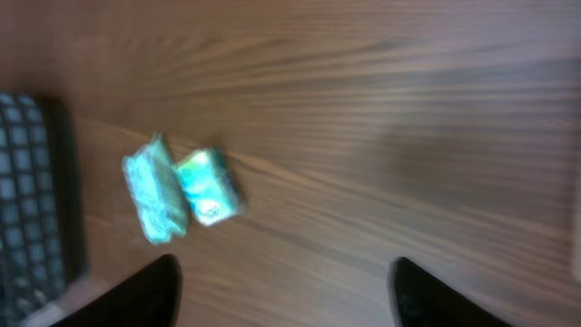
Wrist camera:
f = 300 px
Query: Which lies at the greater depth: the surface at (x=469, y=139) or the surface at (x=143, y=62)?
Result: the surface at (x=143, y=62)
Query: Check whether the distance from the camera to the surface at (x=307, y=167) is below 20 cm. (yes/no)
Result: no
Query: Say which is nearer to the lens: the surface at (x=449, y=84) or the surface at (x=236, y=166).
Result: the surface at (x=449, y=84)
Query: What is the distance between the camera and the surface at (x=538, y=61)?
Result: 19.1 cm
